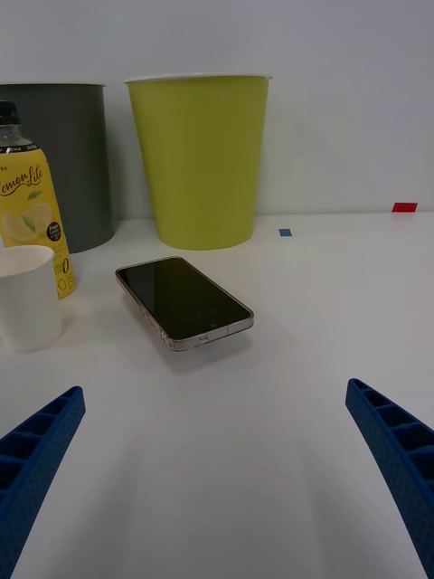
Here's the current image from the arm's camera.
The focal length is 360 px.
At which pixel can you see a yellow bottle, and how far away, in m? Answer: (32, 213), 0.361 m
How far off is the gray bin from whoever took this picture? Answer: 0.481 m
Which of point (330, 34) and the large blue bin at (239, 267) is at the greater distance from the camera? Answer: This photo doesn't show any large blue bin.
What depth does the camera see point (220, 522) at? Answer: 0.190 m
